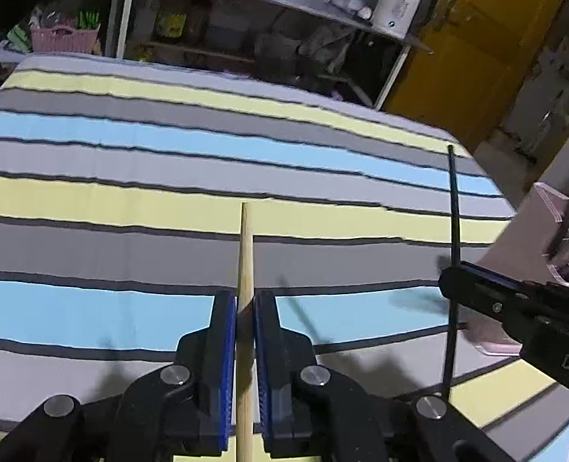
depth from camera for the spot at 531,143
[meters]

3.294 meters.

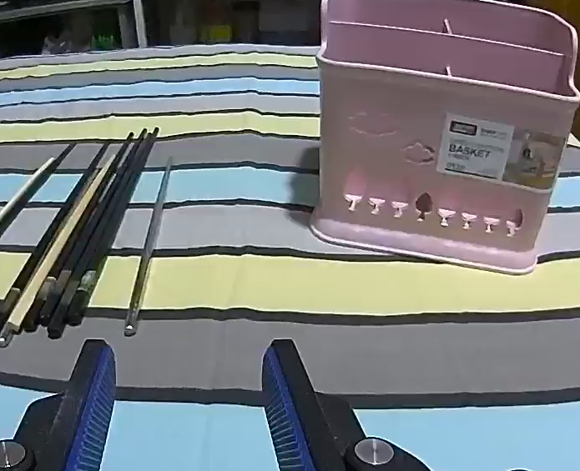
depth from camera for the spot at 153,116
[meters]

0.462 meters.

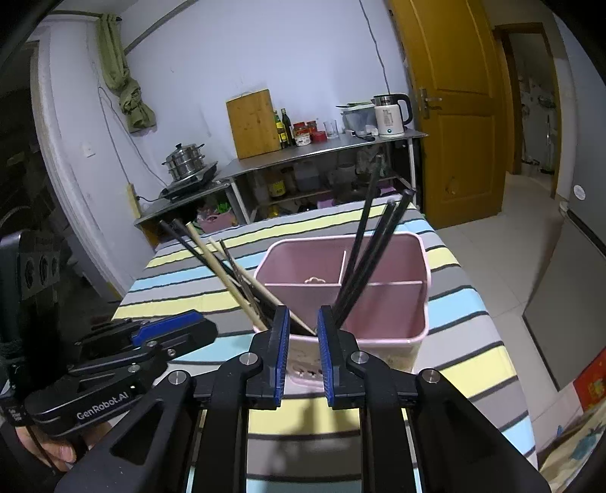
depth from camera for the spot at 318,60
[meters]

1.139 meters.

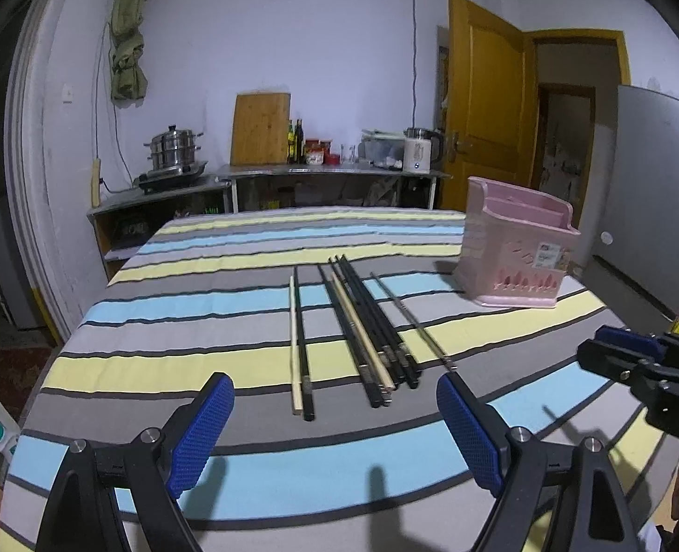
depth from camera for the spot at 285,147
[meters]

1.475 meters.

